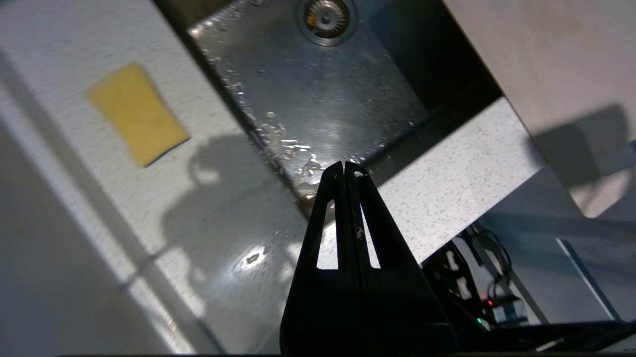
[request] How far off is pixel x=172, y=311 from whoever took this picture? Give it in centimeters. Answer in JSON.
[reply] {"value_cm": 31.3}
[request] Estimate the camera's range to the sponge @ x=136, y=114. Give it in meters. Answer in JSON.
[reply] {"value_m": 0.340}
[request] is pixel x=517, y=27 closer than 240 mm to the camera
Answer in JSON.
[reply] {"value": false}
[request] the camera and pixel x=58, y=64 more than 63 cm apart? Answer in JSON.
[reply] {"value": false}
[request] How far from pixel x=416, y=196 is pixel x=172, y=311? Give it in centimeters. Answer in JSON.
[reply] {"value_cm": 28.7}
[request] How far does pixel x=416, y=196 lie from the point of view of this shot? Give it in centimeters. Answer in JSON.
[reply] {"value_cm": 37.9}
